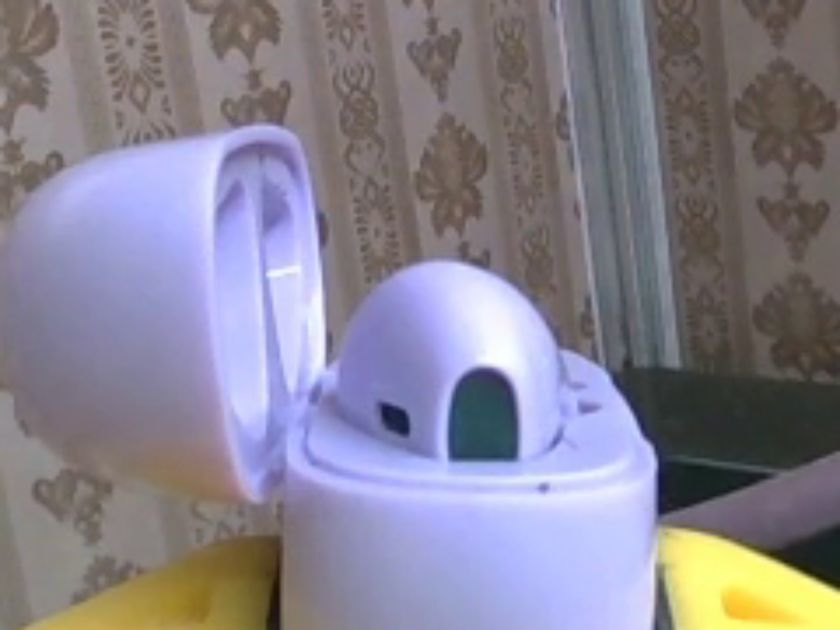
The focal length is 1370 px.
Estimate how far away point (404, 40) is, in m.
0.767
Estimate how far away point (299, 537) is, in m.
0.069
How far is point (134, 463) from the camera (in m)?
0.073
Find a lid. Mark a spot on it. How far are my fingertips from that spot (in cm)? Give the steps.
Where the fingertips would meet: at (458, 616), depth ≈ 9.4 cm
Lid: at (159, 299), depth ≈ 6.8 cm
Forward = object depth − fingertip depth = 6.8 − 9.4 = -2.6 cm
Right of the fingertips ≈ -1.5 cm
Down from the fingertips ≈ -2.5 cm
Total distance = √(forward² + right² + down²) = √((-2.6)² + (-1.5)² + (-2.5)²) = 3.9 cm
